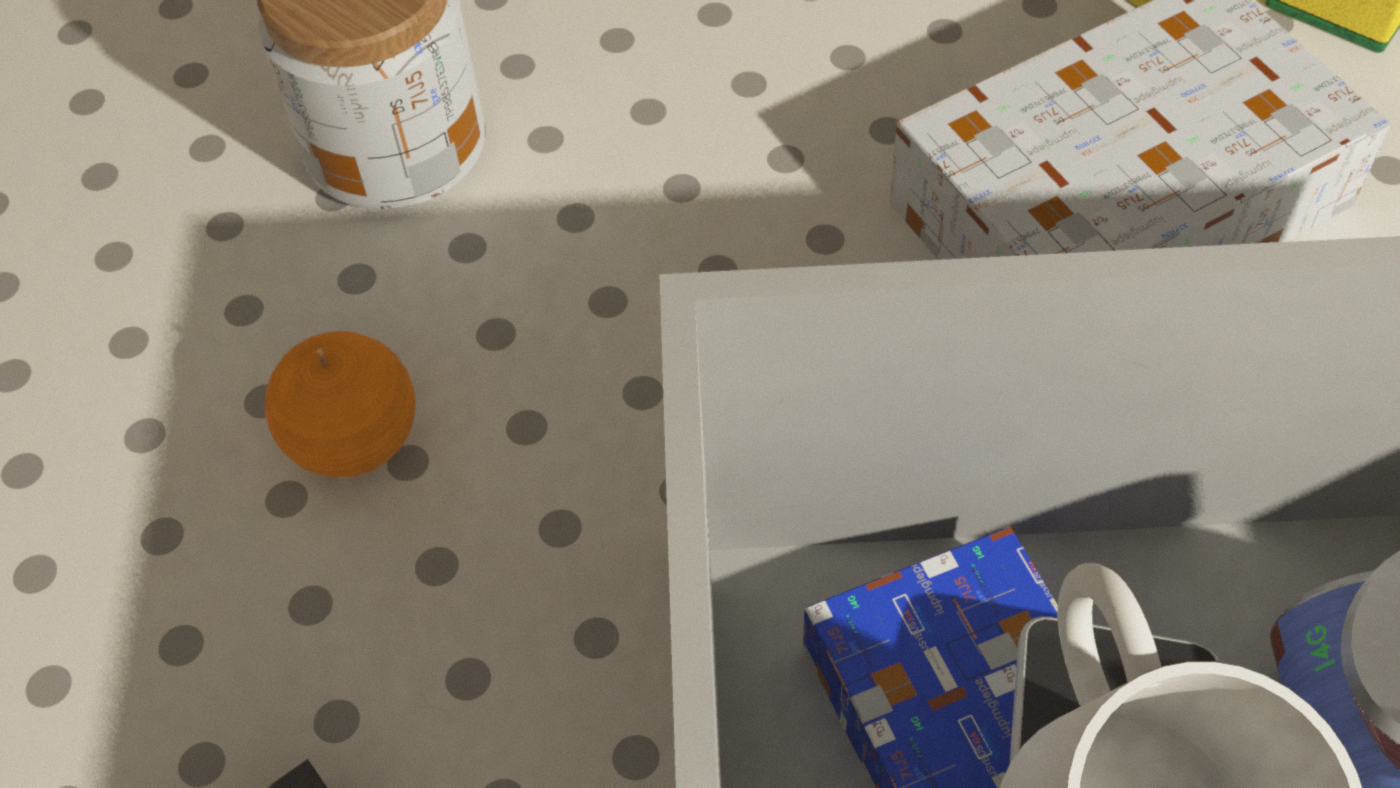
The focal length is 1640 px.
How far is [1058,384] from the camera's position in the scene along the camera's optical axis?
565mm

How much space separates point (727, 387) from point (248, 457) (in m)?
0.242

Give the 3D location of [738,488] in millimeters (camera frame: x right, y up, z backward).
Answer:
(14, -36, -616)

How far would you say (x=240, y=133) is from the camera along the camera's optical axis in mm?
795

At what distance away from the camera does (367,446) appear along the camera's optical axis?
0.651 meters

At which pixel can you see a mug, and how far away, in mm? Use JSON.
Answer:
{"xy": [1170, 715], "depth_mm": 492}

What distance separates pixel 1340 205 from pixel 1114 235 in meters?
0.138

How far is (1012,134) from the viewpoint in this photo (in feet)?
2.305

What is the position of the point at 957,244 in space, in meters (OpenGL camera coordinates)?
(0.112, 0.065, -0.712)

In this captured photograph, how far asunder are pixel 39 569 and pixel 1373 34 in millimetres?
655

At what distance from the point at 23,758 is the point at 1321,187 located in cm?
58.1

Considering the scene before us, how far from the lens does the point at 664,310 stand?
0.515 m

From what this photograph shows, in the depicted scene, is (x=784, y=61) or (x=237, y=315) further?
(x=784, y=61)

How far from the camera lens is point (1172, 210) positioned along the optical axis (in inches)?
26.63

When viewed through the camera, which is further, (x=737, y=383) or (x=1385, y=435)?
(x=1385, y=435)

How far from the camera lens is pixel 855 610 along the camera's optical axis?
0.601 m

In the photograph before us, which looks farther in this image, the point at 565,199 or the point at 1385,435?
the point at 565,199

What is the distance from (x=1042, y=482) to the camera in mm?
621
